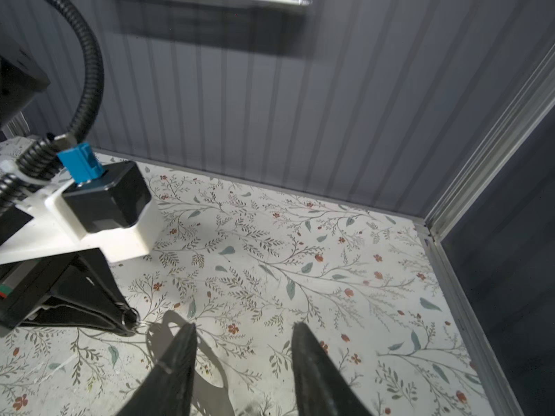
Input: Checking: how far is the point at <108, 254> from the point at <417, 322>, in millimetres?
Output: 441
Input: Guess how far the point at <265, 243> is from the lens. In millimetres, please.
Output: 462
Input: By what amount is the point at <417, 322> deeper than the point at <108, 254>, in millimetres?
Output: 280
Input: How far from the camera would you say the point at <207, 225> is, in millimetres?
Output: 468
Input: What distance separates the point at <156, 168> from the camera, in millimetres?
Output: 579
Input: Work out how far the point at <52, 57> is from the camera's viewpoint. In millimetres, please.
Output: 495
